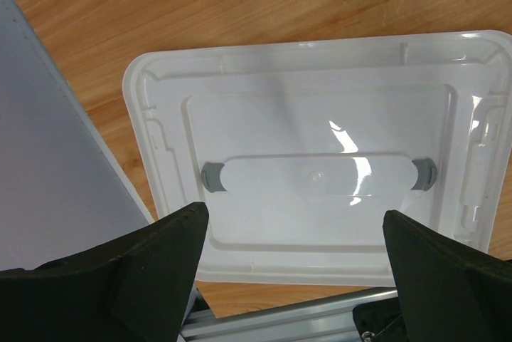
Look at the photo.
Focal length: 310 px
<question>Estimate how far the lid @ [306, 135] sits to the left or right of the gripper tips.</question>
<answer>Right by 7 millimeters</answer>
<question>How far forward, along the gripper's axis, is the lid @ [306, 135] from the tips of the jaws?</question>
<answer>Roughly 106 millimeters</answer>
